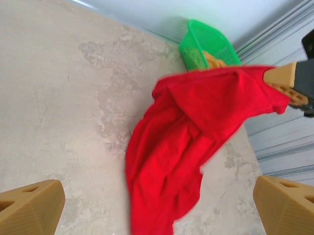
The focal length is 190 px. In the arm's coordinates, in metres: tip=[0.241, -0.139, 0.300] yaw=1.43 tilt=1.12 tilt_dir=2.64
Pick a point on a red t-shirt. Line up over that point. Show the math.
Red t-shirt: pixel (181, 147)
Going straight down, the gripper lands at: (47, 216)
Offset right in the image ~ 0.160 m
Offset up in the image ~ 0.109 m
Image right, in the arm's axes = (cos(yaw), sin(yaw)) = (cos(1.43), sin(1.43)) = (0.140, 0.990)
Image up, in the arm's axes = (-sin(yaw), cos(yaw)) = (-0.990, 0.140)
Move = offset right * image right + offset up * image up = 0.160 * (0.140, 0.990) + 0.109 * (-0.990, 0.140) = (-0.086, 0.174) m
Goal = tip + move = (0.241, -0.139) + (-0.086, 0.174) = (0.155, 0.035) m
Distance to move = sqrt((-0.086)**2 + 0.174**2) = 0.194 m
Already lined up (within 0.02 m)? 0.194 >= 0.02, so no
